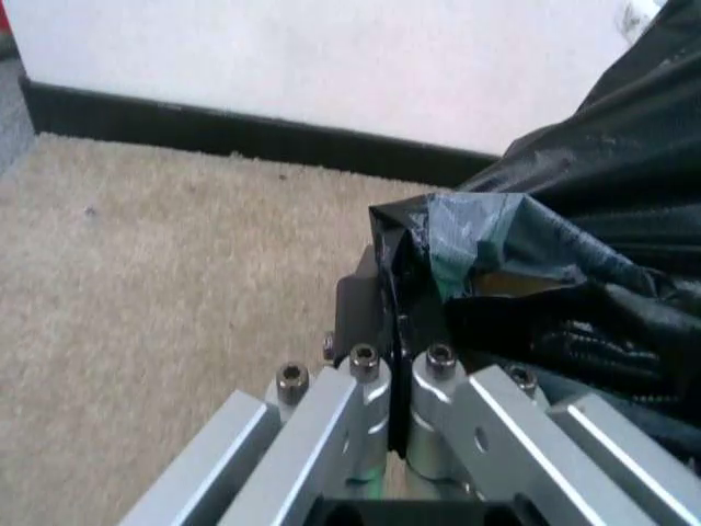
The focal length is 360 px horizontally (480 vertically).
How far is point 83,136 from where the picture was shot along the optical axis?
0.495 meters

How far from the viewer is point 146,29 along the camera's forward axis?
0.443 meters

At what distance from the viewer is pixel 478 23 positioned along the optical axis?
0.458 m

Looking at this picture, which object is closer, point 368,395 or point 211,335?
point 368,395

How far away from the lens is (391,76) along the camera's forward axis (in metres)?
0.489

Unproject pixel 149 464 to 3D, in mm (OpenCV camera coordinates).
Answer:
(-154, 113, 271)

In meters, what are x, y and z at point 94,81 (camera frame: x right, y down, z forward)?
(-0.344, -0.189, 0.473)

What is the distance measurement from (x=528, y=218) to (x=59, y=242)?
457mm

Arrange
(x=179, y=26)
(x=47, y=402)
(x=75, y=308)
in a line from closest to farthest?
1. (x=47, y=402)
2. (x=75, y=308)
3. (x=179, y=26)

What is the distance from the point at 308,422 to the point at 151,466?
10.28 inches

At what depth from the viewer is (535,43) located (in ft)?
1.547

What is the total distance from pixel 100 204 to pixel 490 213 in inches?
18.34

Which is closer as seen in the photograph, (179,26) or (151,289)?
(151,289)

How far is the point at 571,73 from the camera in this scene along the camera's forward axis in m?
0.494

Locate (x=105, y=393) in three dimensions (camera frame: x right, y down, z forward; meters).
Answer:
(-0.204, 0.079, 0.295)

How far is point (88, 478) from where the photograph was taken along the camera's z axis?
256 millimetres

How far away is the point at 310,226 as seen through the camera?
1.532 feet

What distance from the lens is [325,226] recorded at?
0.472m

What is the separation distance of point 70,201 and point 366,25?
0.398 metres

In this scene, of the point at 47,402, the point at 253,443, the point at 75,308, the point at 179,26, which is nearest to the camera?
the point at 253,443

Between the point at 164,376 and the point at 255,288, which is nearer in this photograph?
the point at 164,376

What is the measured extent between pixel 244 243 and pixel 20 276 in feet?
0.710

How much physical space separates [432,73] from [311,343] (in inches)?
12.84
